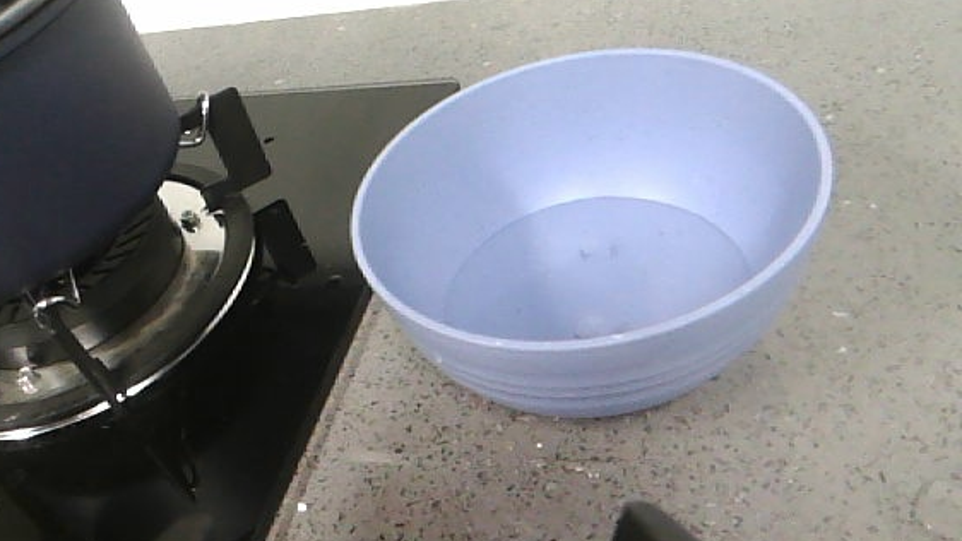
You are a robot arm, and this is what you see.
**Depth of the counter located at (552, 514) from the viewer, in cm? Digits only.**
26.8

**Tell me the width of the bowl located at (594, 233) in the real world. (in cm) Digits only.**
13.6

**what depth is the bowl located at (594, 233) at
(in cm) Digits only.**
33.0

